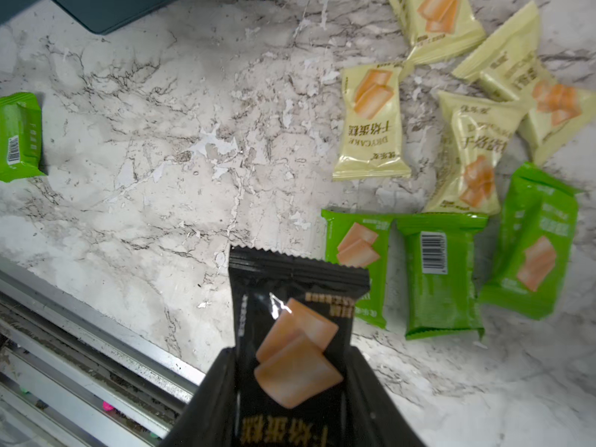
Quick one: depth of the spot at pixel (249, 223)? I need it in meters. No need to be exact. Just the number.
0.21

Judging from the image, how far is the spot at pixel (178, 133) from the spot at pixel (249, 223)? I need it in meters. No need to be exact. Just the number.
0.10

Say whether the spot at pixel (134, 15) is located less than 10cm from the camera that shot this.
No.

